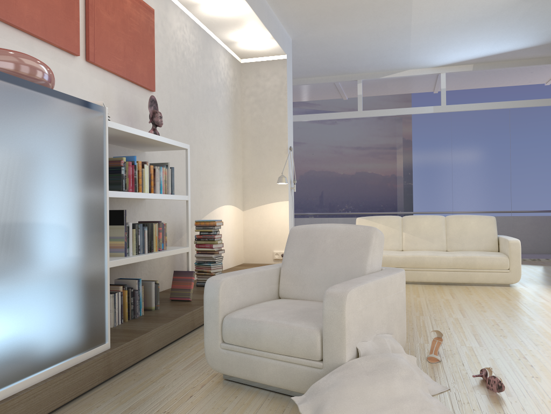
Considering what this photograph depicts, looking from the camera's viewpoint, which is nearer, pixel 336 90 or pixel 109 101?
pixel 109 101

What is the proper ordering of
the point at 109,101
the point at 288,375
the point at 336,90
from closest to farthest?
the point at 288,375 → the point at 109,101 → the point at 336,90

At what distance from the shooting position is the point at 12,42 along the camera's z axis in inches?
117

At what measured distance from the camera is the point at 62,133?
2.40m

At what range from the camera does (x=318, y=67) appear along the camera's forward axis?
8832 millimetres

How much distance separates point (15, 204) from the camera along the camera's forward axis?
210 centimetres

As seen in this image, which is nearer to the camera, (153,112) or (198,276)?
(153,112)

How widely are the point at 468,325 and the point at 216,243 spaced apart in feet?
8.32

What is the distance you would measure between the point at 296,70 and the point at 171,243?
524cm

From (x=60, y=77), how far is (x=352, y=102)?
1313 centimetres

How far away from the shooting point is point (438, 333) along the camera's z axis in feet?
10.4

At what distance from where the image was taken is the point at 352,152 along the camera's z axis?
49.5ft

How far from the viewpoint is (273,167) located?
23.2 feet

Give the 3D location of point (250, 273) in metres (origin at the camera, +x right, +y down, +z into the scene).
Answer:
(-0.15, 0.41, 2.91)

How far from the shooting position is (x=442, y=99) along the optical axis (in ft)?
29.2

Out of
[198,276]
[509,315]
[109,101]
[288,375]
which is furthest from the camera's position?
[198,276]

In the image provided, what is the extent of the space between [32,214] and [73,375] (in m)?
0.85

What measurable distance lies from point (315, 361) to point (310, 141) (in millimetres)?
12466

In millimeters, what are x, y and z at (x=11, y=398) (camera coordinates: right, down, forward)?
(-1131, 816, 2040)

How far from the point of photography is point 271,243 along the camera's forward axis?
7069mm

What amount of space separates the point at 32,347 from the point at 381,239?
1.97m

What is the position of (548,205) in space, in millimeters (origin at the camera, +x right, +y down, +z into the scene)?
(4839, -33, 8455)

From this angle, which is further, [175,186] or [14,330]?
[175,186]
